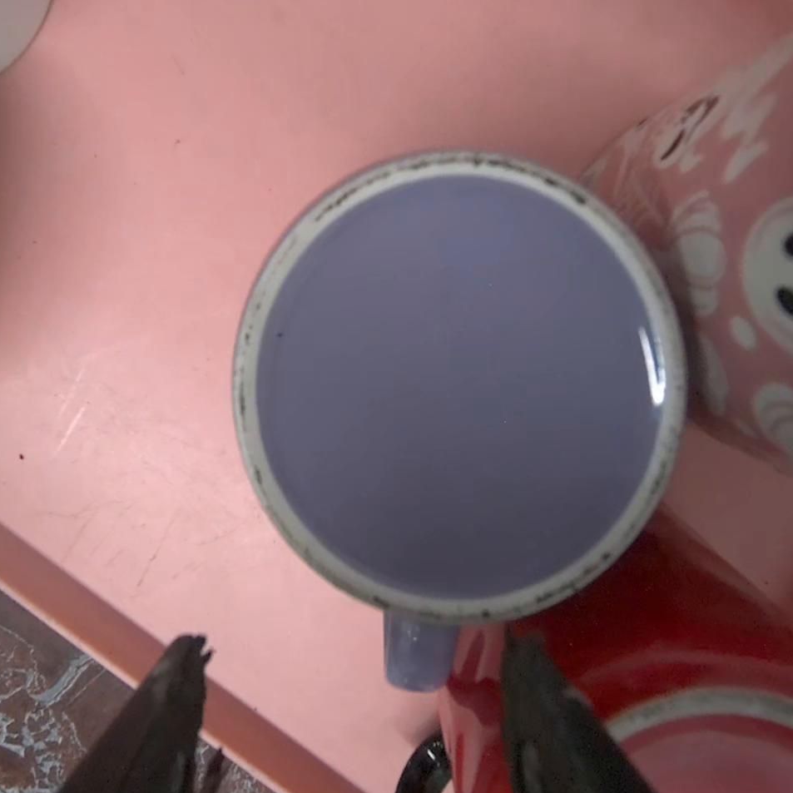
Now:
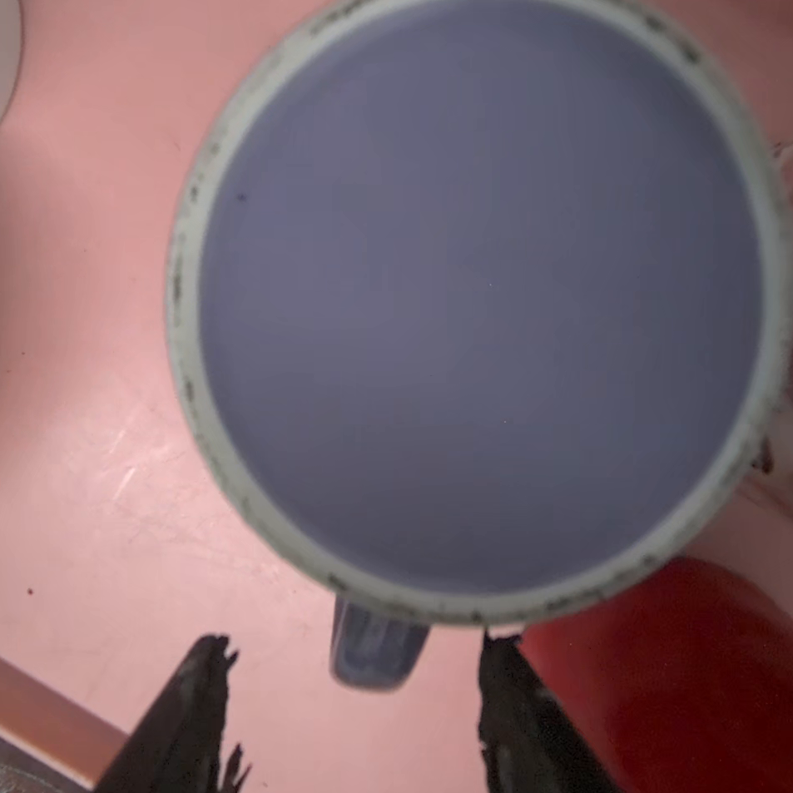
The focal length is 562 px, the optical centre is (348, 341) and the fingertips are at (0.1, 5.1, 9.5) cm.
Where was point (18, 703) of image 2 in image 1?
[7, 556]
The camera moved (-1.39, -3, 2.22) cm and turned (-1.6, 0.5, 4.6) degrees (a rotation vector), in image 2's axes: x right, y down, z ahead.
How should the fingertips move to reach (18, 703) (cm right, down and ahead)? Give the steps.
In image 1: (7, 556)
Lens distortion: small
Corrected for the turn = (7, 556) rotated by (1.6, -0.5, -4.6) degrees = (22, 566)
Disparity in y = 566 - 703 = -137 px
Pixels from centre = 566 - 341 = 225 px
Depth = (focal length · move down - pixels from centre · move ahead) / disparity = (562 · (-3) - 225 · 2.22) / (-137) = (-1686 - 499.5) / (-137) = -2185.5 / (-137) = 16.0 cm
Right of the camera ≈ -9.4 cm
Down from the camera ≈ 9.6 cm
From the fingertips = (right, down, depth) - fingertips = (-9.4, 9.6, 16.0) - (0.1, 5.1, 9.5) = (-9.5, 4.5, 6.5) cm
Would the fingertips close on that exact spot? no
